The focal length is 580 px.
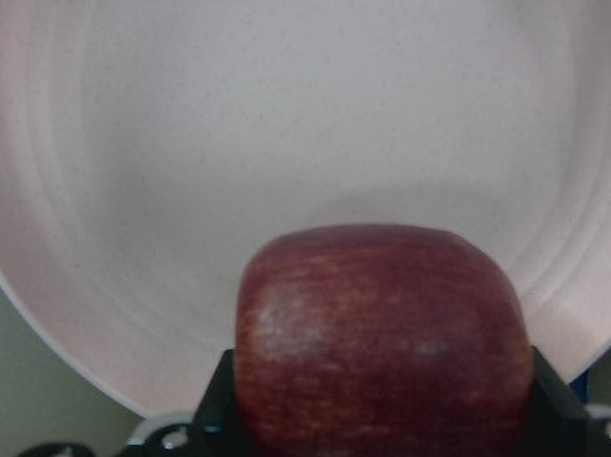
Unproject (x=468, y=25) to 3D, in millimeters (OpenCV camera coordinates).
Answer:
(44, -55, 156)

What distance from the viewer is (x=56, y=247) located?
0.175 metres

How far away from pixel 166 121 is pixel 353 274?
0.264 ft

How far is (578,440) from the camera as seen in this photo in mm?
107

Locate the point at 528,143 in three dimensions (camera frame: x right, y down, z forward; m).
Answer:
(0.064, -0.024, 0.163)

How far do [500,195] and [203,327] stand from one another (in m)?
0.100

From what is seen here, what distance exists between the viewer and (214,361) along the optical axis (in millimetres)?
183

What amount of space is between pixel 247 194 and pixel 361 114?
42mm

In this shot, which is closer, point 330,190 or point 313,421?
point 313,421

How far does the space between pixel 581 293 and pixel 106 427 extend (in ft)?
0.551

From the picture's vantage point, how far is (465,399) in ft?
0.381

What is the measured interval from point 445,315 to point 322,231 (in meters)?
0.037

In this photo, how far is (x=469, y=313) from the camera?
12.2 cm

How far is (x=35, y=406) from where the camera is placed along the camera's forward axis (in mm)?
212

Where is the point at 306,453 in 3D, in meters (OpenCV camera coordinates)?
(0.000, 0.045, 0.115)

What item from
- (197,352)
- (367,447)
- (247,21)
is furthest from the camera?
(197,352)

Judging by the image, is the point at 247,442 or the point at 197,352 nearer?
the point at 247,442

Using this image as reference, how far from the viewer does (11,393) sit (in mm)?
211

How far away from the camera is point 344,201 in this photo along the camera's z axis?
0.174 meters

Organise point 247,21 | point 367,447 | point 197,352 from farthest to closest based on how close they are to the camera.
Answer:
point 197,352, point 247,21, point 367,447

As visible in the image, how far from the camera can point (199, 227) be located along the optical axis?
0.591 feet

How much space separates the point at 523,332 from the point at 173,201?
10.7cm
